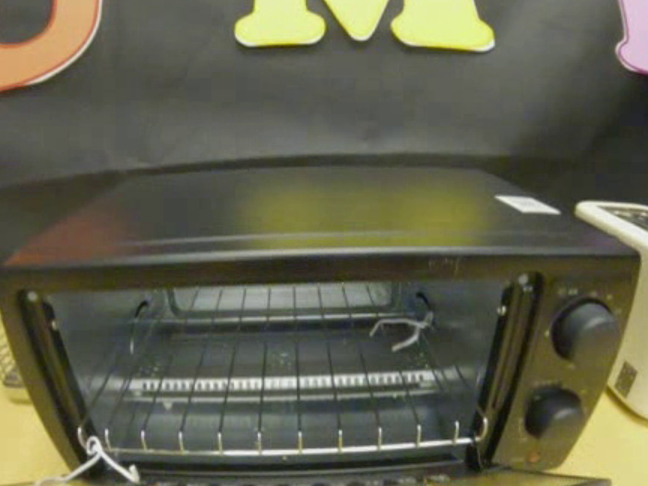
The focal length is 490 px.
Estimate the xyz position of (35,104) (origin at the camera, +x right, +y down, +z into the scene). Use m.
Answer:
(-0.372, -0.230, 0.551)

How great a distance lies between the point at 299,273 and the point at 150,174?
17.67 inches

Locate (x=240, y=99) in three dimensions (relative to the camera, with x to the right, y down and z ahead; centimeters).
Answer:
(-10.0, -21.0, 59.1)

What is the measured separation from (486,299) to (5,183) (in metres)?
0.612

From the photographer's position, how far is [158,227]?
247 millimetres

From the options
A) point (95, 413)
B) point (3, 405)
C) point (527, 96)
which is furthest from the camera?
point (527, 96)

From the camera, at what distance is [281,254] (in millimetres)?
204

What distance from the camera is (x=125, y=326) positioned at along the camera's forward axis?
1.100 feet

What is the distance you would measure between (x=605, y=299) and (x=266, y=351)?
265 millimetres

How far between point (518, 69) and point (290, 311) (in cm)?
49.9

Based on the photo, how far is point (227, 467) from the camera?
26.6 centimetres

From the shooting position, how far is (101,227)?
254 millimetres

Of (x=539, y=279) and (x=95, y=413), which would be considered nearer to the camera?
(x=539, y=279)

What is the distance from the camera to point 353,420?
302 millimetres

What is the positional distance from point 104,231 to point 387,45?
0.503 metres

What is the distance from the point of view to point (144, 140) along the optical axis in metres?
0.581

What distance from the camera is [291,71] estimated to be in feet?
1.946

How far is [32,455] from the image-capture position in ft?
0.969

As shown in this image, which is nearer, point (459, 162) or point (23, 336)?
point (23, 336)

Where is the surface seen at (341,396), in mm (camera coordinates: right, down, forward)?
(13, 123, 328)

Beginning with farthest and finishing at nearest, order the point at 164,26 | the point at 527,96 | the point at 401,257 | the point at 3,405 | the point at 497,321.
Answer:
the point at 527,96 > the point at 164,26 > the point at 3,405 > the point at 497,321 > the point at 401,257

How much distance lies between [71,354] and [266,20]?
21.14 inches

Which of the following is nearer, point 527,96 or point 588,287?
point 588,287
